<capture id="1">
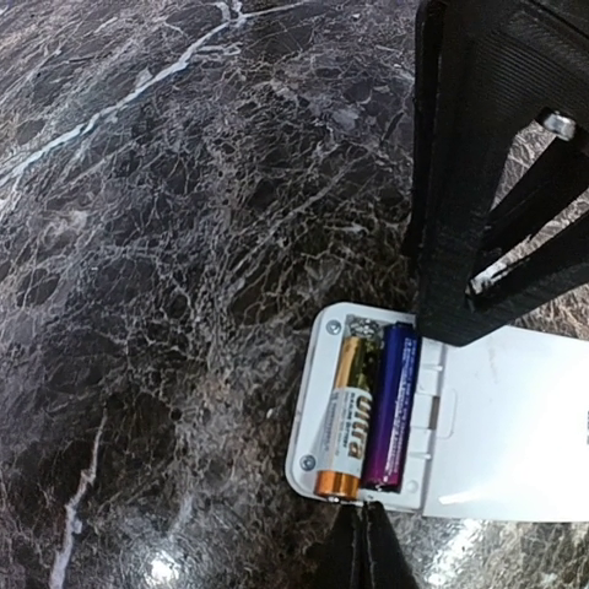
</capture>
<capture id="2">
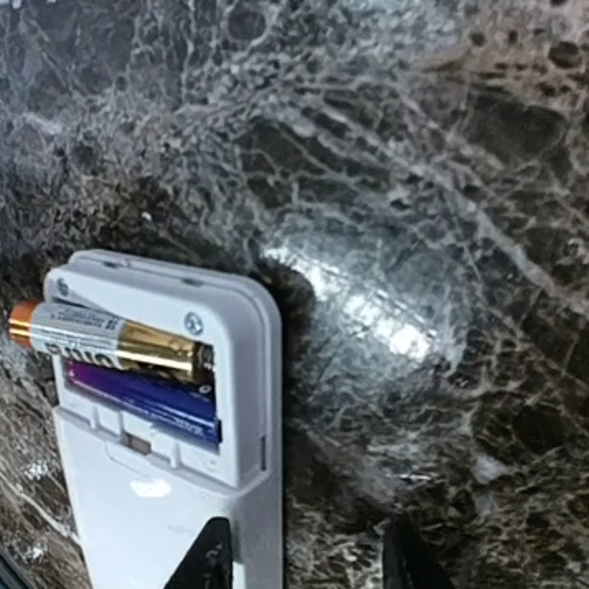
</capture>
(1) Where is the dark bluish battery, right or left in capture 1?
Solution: right
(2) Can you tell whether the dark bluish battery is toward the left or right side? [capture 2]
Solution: left
